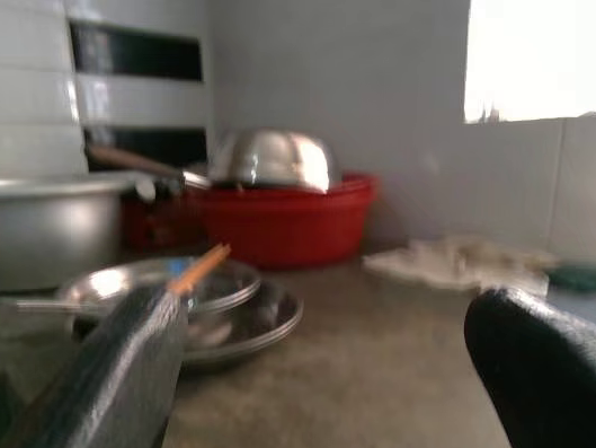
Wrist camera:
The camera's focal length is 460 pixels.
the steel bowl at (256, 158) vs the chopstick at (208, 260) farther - The steel bowl.
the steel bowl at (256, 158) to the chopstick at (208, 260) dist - 23.4 cm.
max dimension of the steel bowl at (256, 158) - 16.8 cm.
